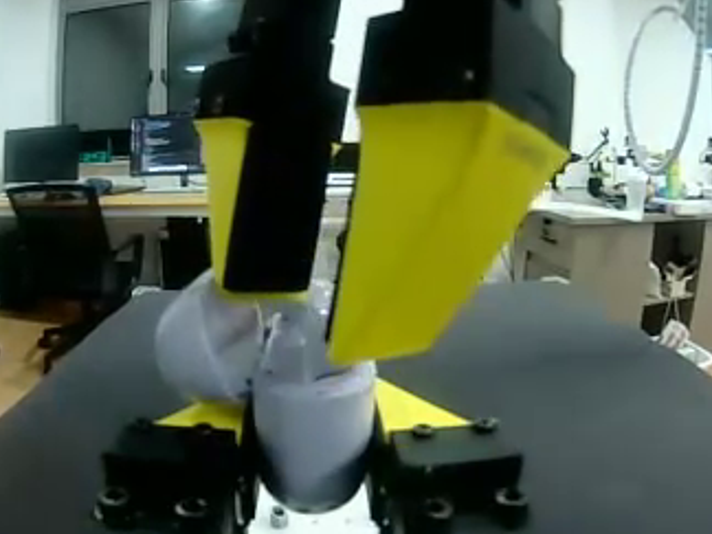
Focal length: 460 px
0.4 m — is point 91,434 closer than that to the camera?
Yes.
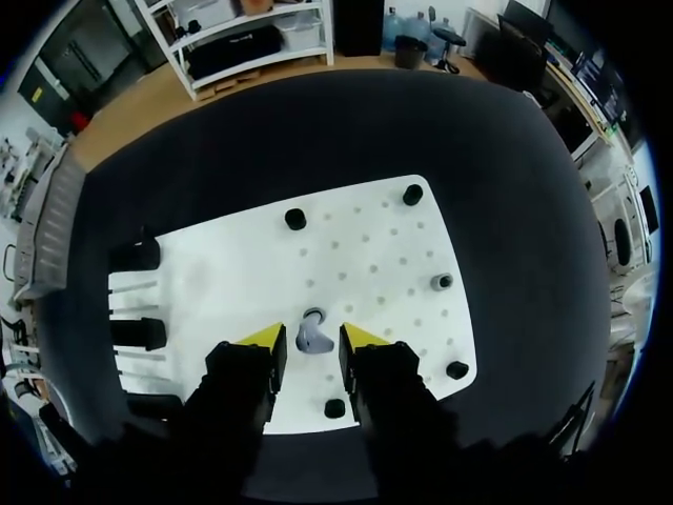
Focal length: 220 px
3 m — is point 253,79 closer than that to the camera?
Yes.
